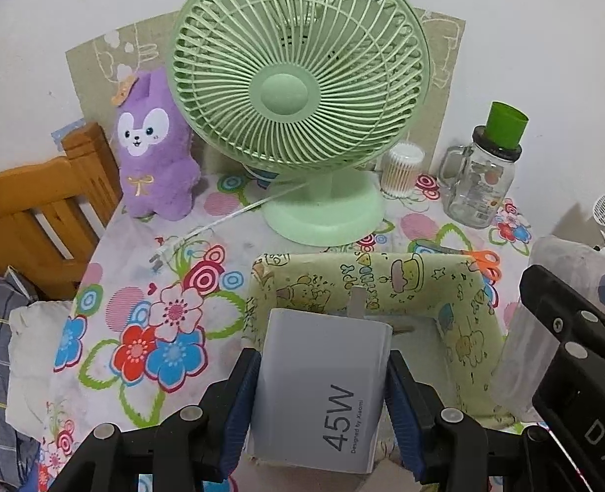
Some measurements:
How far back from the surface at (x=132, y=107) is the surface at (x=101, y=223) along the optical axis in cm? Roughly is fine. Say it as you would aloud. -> Seventeen centimetres
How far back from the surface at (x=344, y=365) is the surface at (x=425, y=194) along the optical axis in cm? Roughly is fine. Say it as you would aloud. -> Thirty-six centimetres
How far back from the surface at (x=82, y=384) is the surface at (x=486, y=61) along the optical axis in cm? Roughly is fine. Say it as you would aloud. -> Nine centimetres
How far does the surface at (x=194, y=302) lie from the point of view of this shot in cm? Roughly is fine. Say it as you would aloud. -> Thirty-three centimetres
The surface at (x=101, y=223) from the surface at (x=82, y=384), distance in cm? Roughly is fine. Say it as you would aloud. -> Thirty-six centimetres
